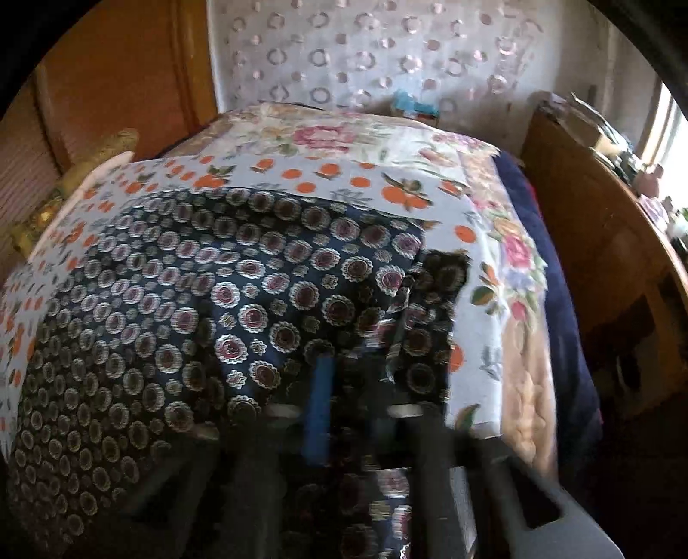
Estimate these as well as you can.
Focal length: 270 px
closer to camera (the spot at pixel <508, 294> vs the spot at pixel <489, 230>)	the spot at pixel <508, 294>
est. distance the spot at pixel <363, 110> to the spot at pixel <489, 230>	1.452 meters
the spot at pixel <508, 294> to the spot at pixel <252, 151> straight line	0.921 meters
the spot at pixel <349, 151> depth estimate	0.838 meters
